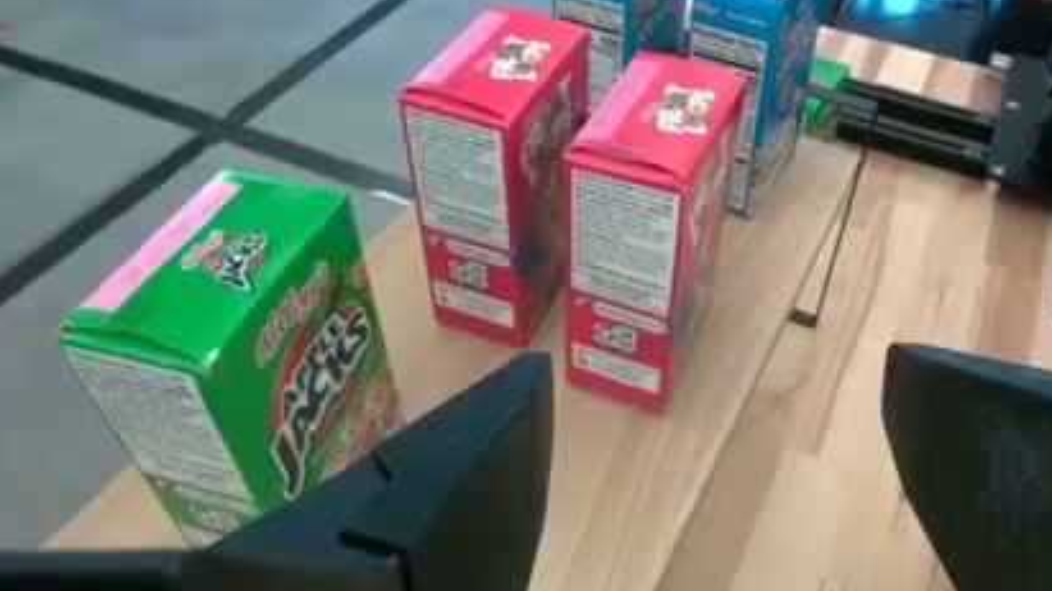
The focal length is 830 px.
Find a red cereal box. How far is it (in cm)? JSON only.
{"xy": [646, 159], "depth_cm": 26.5}
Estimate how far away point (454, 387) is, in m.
0.347
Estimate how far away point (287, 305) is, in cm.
22.8
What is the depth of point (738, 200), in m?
0.429
